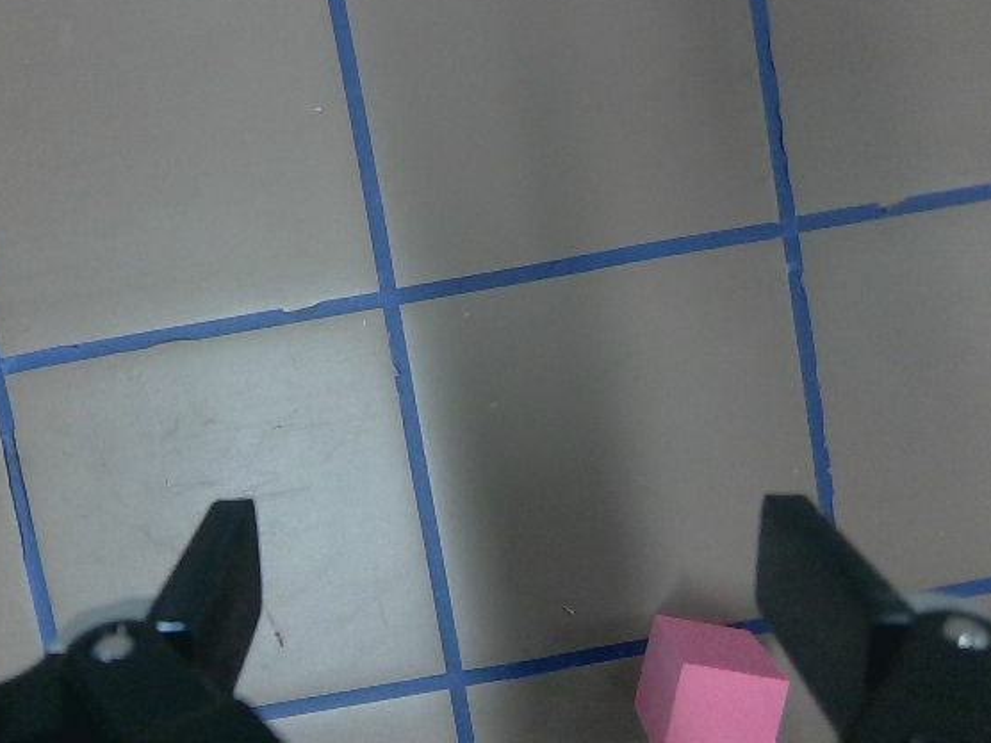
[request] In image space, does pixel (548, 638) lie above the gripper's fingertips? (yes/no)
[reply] No
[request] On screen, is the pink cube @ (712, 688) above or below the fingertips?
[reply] Below
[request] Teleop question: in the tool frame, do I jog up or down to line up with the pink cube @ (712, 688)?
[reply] Down
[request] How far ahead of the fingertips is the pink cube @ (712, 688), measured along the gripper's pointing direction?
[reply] About 0.252 m
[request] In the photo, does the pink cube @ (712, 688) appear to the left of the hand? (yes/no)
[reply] No
